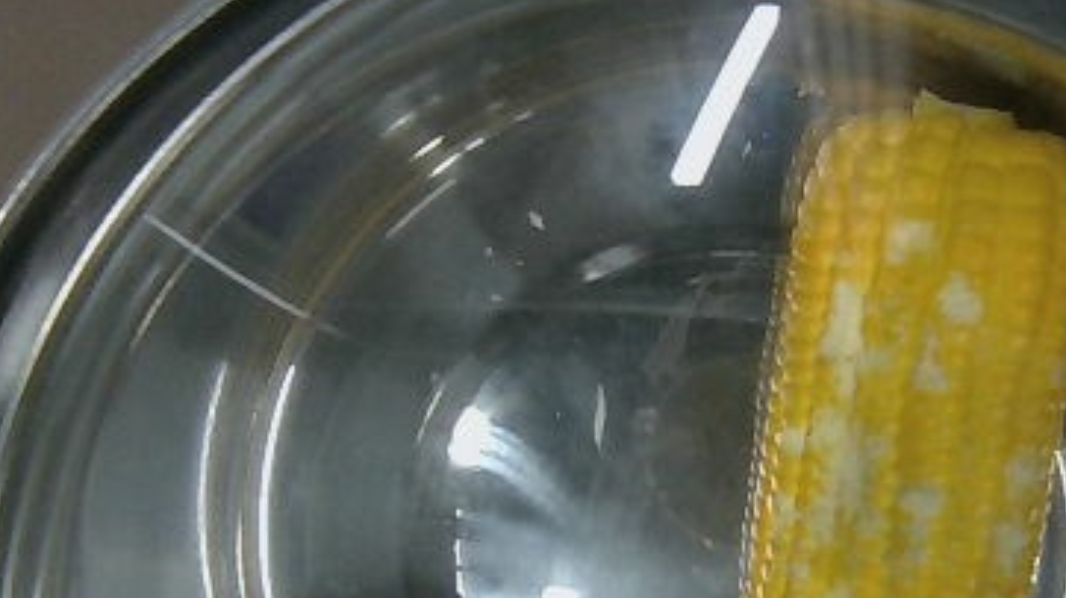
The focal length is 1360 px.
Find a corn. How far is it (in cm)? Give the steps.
Pixel: (934, 304)
Endpoints: (773, 342), (1063, 406)
Apparent size = sqrt((1063 - 773)^2 + (406 - 342)^2) = 297 px
Physical size: about 5.0 cm
Distance from the camera = focal length * physical size / apparent size = 1360 * 5.0 / 297 = 22.9 cm
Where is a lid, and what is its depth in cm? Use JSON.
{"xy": [340, 402], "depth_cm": 26.2}
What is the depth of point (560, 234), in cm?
26.2
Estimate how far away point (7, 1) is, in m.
0.29
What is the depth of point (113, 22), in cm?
29.6
